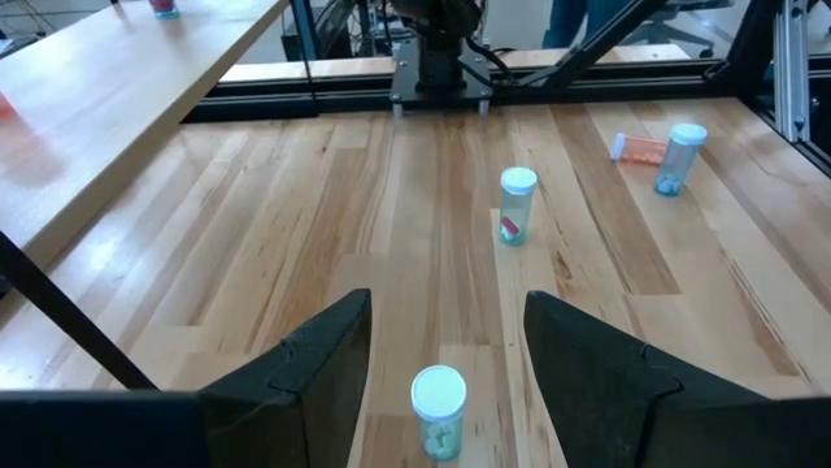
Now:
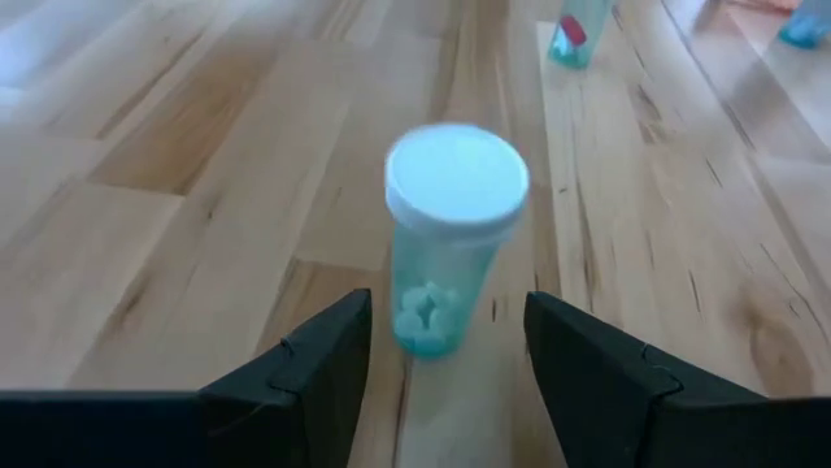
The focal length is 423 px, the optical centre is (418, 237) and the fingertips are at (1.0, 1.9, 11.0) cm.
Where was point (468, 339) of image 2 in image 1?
[463, 449]
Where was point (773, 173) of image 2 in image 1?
[641, 310]
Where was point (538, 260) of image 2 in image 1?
[498, 394]
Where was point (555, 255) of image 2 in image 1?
[507, 390]
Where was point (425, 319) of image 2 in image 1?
[440, 441]
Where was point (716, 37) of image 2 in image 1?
[611, 197]
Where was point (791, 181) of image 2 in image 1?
[652, 315]
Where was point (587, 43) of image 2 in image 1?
[520, 232]
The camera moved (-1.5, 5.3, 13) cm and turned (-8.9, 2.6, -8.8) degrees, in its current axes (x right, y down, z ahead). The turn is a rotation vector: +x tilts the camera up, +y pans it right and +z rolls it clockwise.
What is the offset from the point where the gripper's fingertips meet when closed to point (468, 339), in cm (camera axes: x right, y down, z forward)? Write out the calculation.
Same point in image 1: (463, 449)
Lens distortion: small
With the camera's turn undone = (463, 449) rotated by (8.9, -2.6, 8.8) degrees = (416, 375)
Shift in x = 416 - 468 = -52 px
Pixels from centre = 416 - 418 = -2 px
Depth = (focal length * move right - pixels from centre * move ahead) / shift = (423 * (-1.5) - (-2) * 13) / (-52) = (-634.5 - (-26)) / (-52) = -608.5 / (-52) = 11.7 cm
Right of the camera = (x - centre x) * depth / focal length = (468 - 418) * 11.7 / 423 = 1.4 cm
Down from the camera = (y - centre y) * depth / focal length = (339 - 237) * 11.7 / 423 = 2.8 cm
From the fingertips = (right, down, depth) - fingertips = (1.4, 2.8, 11.7) - (1.0, 1.9, 11.0) = (0.4, 0.9, 0.7) cm
Between the fingers? maybe
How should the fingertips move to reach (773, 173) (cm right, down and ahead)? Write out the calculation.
Same point in image 1: (641, 310)
Lens distortion: small
With the camera's turn undone = (641, 310) rotated by (8.9, -2.6, 8.8) degrees = (605, 273)
Shift in x = 605 - 773 = -168 px
Pixels from centre = 605 - 418 = 187 px
Depth = (focal length * move right - pixels from centre * move ahead) / shift = (423 * (-1.5) - 187 * 13) / (-168) = (-634.5 - 2431) / (-168) = -3065.5 / (-168) = 18.2 cm
Right of the camera ≈ 15.5 cm
Down from the camera ≈ -2.8 cm
From the fingertips = (right, down, depth) - fingertips = (15.5, -2.8, 18.2) - (1.0, 1.9, 11.0) = (14.5, -4.7, 7.2) cm
Between the fingers? no
